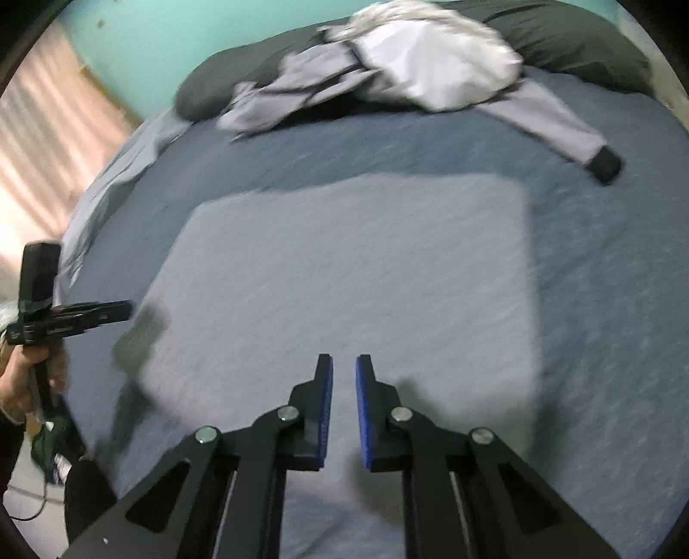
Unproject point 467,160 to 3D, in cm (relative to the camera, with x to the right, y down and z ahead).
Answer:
(14.5, -16.2, 25.7)

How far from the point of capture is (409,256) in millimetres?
197

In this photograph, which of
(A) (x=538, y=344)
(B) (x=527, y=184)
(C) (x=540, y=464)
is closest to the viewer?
(C) (x=540, y=464)

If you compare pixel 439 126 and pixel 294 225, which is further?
pixel 439 126

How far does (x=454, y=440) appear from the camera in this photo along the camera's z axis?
0.065 metres

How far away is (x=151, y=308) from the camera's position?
0.299 metres

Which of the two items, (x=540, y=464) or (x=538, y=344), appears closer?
(x=540, y=464)

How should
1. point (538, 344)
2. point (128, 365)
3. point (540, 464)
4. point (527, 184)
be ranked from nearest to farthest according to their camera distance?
point (540, 464)
point (538, 344)
point (527, 184)
point (128, 365)

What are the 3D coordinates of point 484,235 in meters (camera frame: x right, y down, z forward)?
(0.111, -0.049, 0.184)

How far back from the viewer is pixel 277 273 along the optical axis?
0.772ft

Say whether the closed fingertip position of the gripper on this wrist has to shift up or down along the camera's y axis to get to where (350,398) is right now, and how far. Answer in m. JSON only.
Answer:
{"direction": "down", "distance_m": 0.031}

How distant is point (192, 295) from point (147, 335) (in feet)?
0.322

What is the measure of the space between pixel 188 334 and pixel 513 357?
0.949ft

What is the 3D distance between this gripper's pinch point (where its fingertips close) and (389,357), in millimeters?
48

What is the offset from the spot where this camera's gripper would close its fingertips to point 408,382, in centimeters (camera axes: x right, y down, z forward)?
(4.0, 1.6, 2.8)

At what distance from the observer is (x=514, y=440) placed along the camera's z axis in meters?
0.128

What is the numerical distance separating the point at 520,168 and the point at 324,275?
0.834 feet

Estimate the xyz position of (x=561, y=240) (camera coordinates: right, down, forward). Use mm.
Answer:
(201, -53, 179)

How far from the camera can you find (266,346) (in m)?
0.204

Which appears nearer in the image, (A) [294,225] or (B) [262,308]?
(B) [262,308]

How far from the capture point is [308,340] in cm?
19.4

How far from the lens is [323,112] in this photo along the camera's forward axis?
0.398 metres

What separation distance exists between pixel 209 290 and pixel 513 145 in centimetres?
40.8

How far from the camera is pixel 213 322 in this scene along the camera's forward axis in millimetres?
237

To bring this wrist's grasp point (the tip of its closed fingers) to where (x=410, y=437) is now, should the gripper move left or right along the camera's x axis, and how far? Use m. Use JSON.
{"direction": "right", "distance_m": 0.018}

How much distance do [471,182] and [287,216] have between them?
19.2cm

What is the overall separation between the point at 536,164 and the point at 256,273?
0.341 metres
